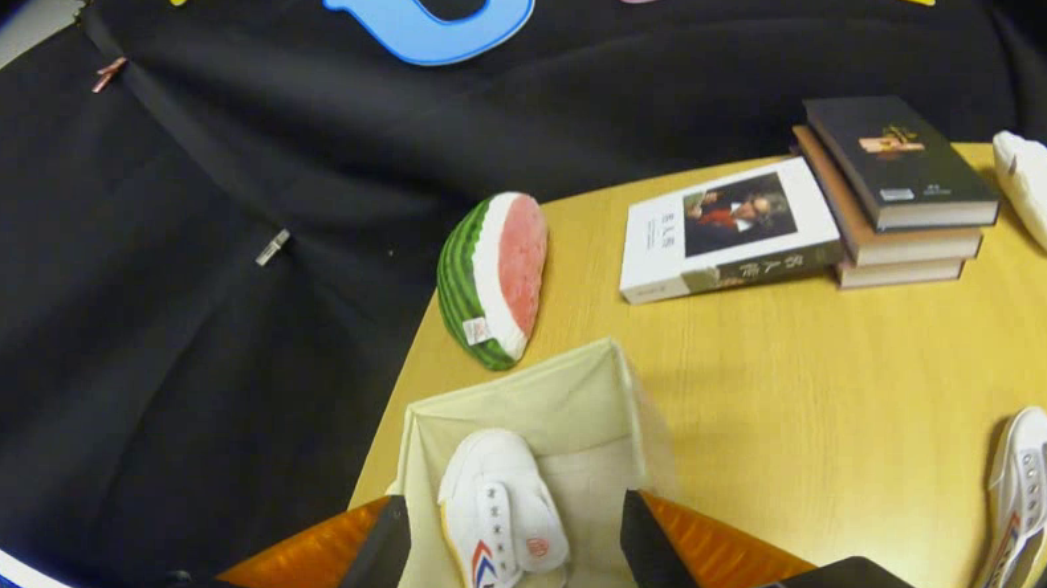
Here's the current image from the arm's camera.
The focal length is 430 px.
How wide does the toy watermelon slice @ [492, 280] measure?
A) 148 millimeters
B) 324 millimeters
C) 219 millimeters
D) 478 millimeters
A

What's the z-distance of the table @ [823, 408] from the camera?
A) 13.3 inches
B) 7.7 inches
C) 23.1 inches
A

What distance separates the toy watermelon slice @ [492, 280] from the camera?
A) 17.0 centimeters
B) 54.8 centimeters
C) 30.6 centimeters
B

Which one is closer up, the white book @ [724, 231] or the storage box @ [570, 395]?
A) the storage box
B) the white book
A

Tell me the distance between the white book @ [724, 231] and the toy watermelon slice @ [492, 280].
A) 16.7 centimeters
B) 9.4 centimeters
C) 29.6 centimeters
C

